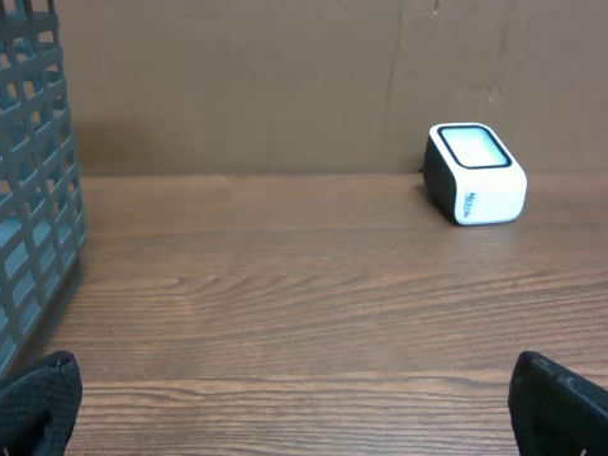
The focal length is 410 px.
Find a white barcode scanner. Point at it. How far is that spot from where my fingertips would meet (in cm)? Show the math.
Where the fingertips would meet: pixel (283, 374), depth ≈ 9.5 cm
White barcode scanner: pixel (476, 183), depth ≈ 46.0 cm
Forward = object depth - fingertip depth = 46.0 - 9.5 = 36.5 cm
Right of the fingertips ≈ 21.3 cm
Down from the fingertips ≈ -8.5 cm
Total distance = √(forward² + right² + down²) = √(36.5² + 21.3² + (-8.5)²) = 43.1 cm
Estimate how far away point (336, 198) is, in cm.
54.8
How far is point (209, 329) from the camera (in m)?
0.34
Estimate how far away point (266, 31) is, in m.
0.52
